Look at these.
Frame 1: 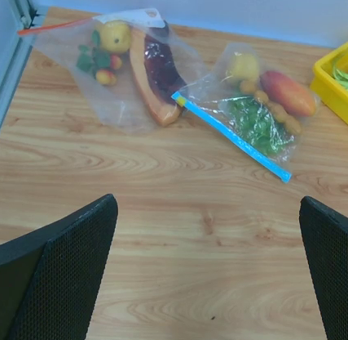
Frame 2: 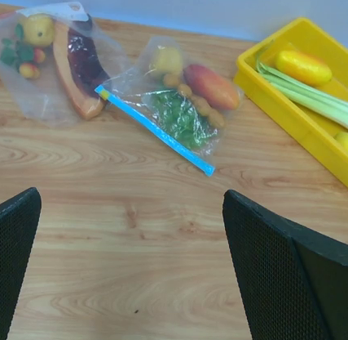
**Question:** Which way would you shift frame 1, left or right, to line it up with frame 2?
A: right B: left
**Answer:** B: left

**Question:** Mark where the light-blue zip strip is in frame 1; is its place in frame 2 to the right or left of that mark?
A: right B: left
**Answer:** B: left

